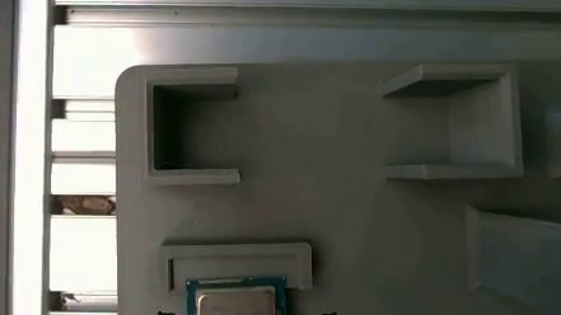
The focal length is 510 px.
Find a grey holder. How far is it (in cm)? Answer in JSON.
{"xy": [470, 102], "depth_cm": 18.6}
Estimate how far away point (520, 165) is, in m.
0.163
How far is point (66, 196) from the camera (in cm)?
21.0
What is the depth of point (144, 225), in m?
0.200
